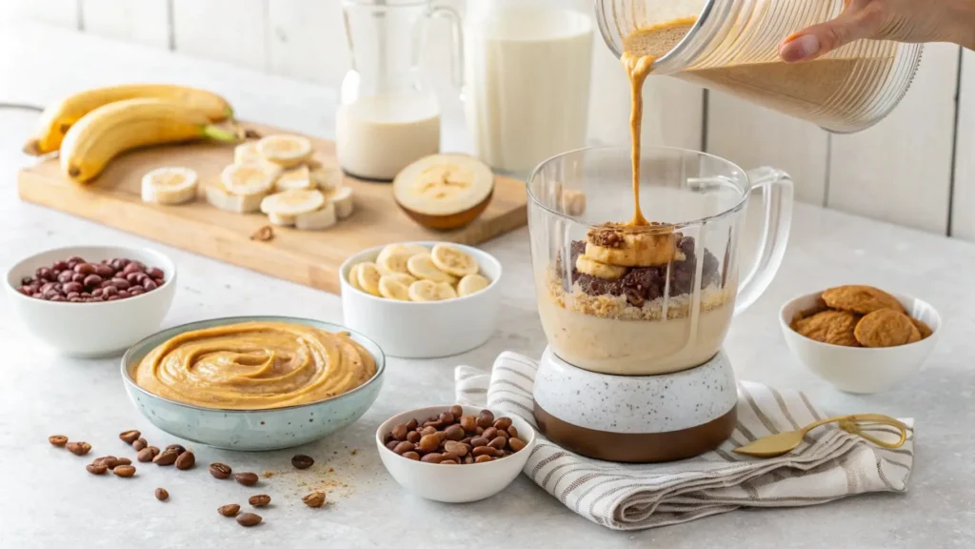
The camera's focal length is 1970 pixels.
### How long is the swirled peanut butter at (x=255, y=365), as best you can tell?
0.15m

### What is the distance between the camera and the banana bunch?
1.70m

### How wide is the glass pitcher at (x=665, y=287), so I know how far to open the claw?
0.17m

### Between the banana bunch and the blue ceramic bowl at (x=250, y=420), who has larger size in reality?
the banana bunch

